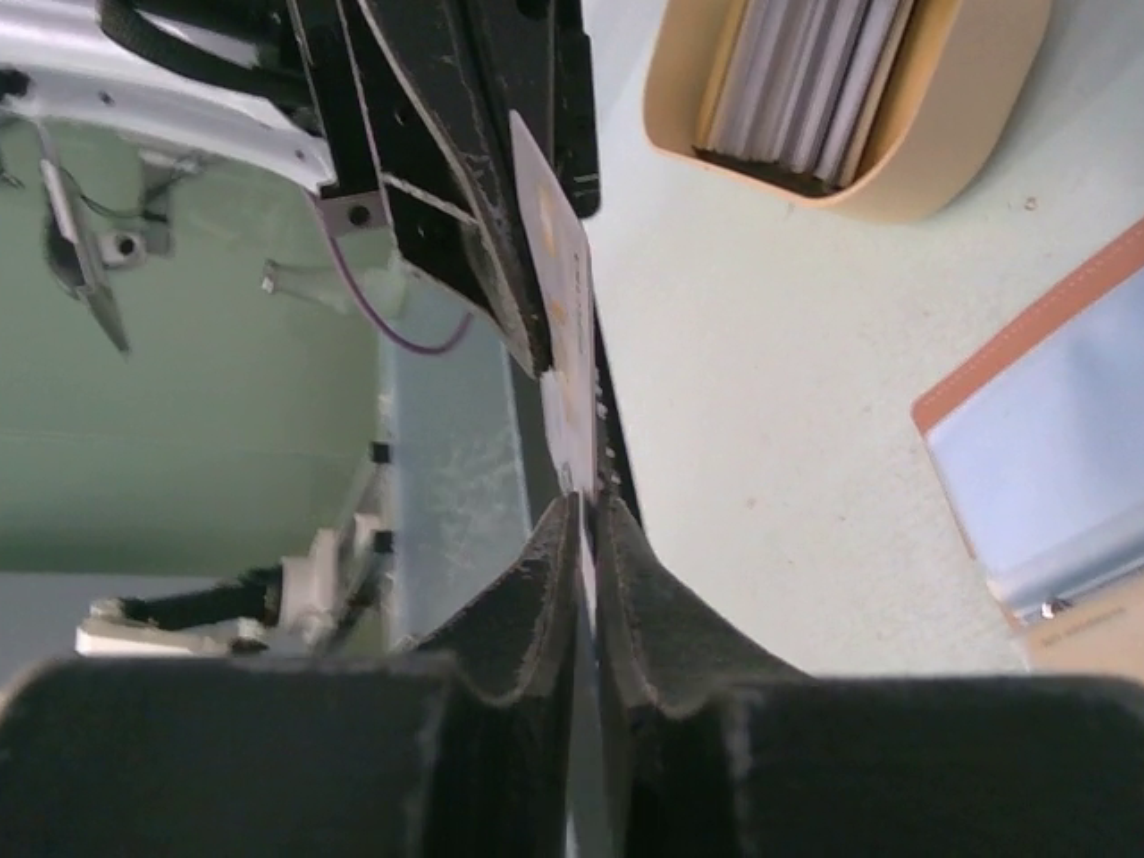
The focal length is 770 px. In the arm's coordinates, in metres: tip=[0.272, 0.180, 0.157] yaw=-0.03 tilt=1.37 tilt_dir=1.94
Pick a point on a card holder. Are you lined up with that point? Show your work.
Card holder: pixel (1137, 424)
Spot straight below the gripper: (1043, 546)
Error right in the image ≈ 0.028 m
Error up in the image ≈ 0.030 m
Image right, in the arm's axes = (cos(yaw), sin(yaw)) = (cos(-0.03), sin(-0.03)) = (1.000, -0.030)
Image up, in the arm's axes = (-sin(yaw), cos(yaw)) = (0.030, 1.000)
Move = error right × image right + error up × image up = 0.028 × (1.000, -0.030) + 0.030 × (0.030, 1.000) = (0.029, 0.029) m
Target = tip + move = (0.272, 0.180) + (0.029, 0.029) = (0.301, 0.209) m
Distance to move = √(0.029² + 0.029²) = 0.041 m
Lined up (within 0.02 m)? 0.041 ≥ 0.02, so no
